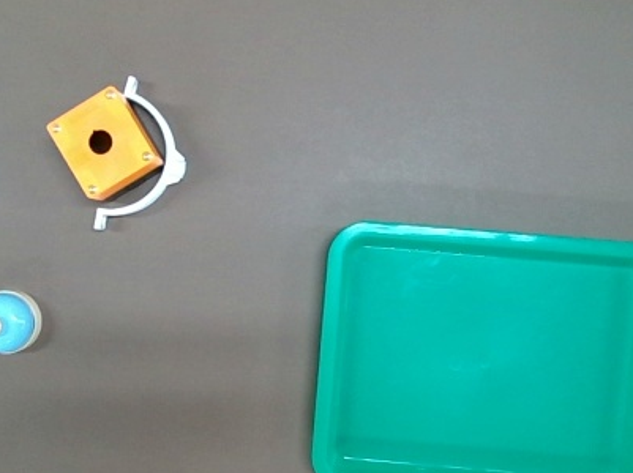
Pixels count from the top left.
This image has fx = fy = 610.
camera range to pixel x=378, y=439: 606 mm.
range to pixel x=46, y=353: 595 mm.
pixel x=158, y=454 camera range: 599 mm.
